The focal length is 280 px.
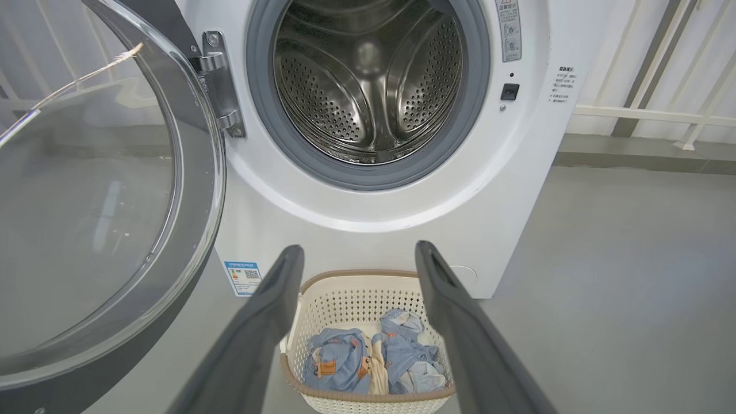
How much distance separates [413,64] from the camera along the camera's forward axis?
65.2cm

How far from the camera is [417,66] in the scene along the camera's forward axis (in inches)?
25.65

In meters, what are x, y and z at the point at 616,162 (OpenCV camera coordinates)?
(1.091, -0.180, 1.216)

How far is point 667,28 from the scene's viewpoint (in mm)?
1005

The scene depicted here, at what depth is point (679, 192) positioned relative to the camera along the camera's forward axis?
1.047 meters

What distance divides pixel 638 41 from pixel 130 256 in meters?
1.663

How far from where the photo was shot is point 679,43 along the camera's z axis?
1026 mm

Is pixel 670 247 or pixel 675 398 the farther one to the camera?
pixel 670 247

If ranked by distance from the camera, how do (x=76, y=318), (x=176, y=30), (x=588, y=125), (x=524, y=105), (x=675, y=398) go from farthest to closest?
(x=588, y=125)
(x=675, y=398)
(x=524, y=105)
(x=176, y=30)
(x=76, y=318)

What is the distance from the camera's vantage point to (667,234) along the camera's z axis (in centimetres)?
83.6

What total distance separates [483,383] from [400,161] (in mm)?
418

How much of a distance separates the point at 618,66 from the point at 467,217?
1205 millimetres

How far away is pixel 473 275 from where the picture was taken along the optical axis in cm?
57.5

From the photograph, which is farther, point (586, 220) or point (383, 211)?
point (586, 220)

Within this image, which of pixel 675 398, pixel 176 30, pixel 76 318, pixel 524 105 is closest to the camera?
pixel 76 318

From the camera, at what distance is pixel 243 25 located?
33.3cm

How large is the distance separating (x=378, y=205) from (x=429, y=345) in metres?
0.281

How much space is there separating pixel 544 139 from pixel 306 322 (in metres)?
0.482

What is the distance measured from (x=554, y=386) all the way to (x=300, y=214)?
0.531 m

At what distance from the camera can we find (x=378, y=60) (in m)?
0.649

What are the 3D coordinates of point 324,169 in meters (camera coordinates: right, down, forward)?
(-0.070, -0.053, 0.452)

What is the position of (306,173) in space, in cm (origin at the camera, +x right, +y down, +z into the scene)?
(-9.8, -4.6, 45.5)

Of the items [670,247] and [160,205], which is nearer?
[160,205]
